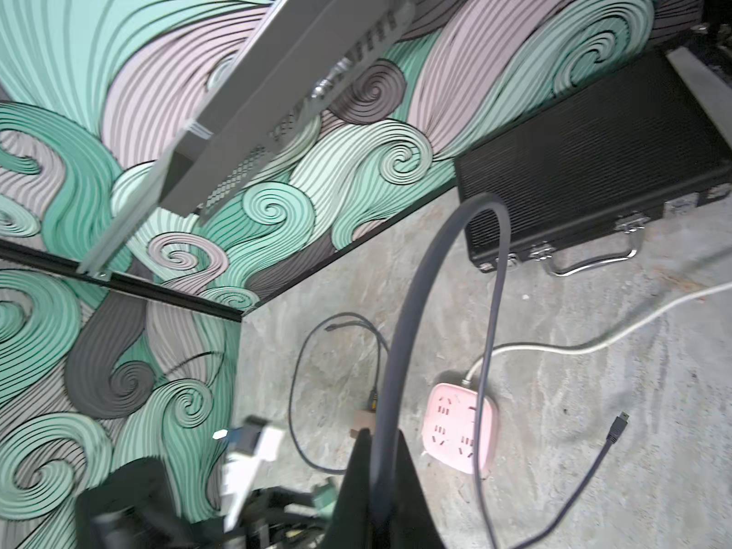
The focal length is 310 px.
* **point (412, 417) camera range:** 19.9 inches
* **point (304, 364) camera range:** 28.1 inches
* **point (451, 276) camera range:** 21.7 inches
